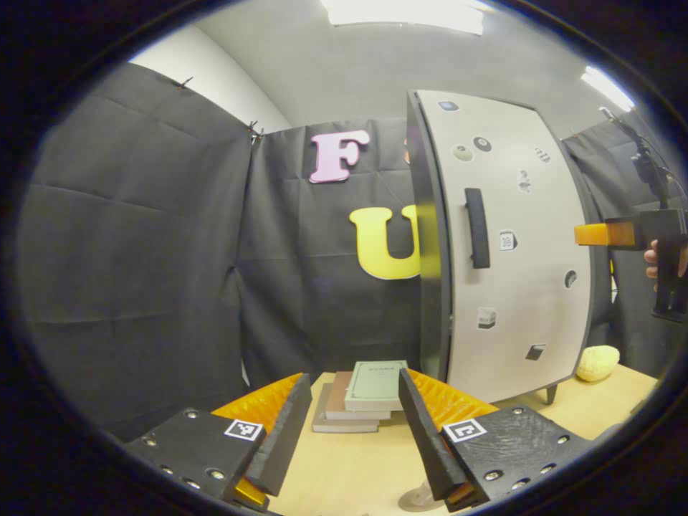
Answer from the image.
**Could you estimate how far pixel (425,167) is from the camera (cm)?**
43 cm

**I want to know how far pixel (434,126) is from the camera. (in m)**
0.40 m

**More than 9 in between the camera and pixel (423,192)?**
yes

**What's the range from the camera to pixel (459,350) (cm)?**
36 cm

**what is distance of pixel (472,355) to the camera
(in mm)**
348 mm

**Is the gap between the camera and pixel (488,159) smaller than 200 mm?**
no

